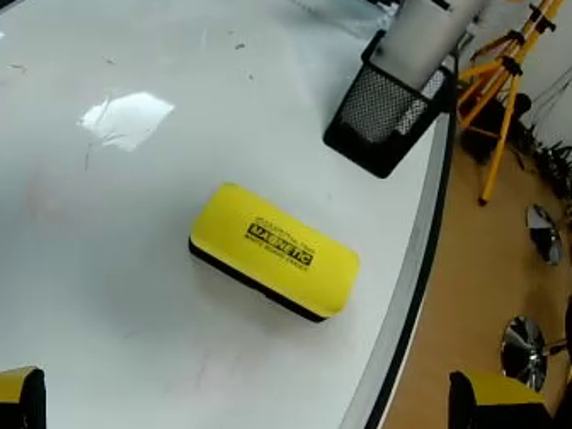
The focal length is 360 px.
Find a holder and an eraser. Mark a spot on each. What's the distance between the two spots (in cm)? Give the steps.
Holder: pixel (385, 109), depth ≈ 26.2 cm
Eraser: pixel (271, 251), depth ≈ 22.5 cm
Difference across the image ≈ 14.3 cm
Depth difference = 26.2 - 22.5 = 3.7 cm
Distance = √(difference across the image² + depth difference²) = √(14.3² + 3.7²) = 14.8 cm
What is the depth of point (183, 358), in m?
0.208
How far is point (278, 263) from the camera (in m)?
0.222
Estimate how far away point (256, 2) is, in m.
0.435
